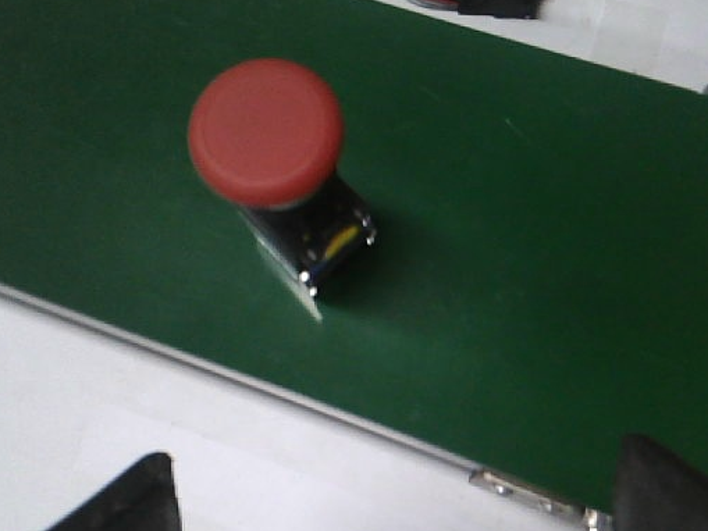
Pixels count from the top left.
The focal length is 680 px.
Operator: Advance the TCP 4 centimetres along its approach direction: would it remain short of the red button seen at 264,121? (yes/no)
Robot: yes
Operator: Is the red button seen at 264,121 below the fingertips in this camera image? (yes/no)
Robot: no
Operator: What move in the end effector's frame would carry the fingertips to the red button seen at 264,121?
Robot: left by 3.2 centimetres, up by 5.6 centimetres, forward by 6.6 centimetres
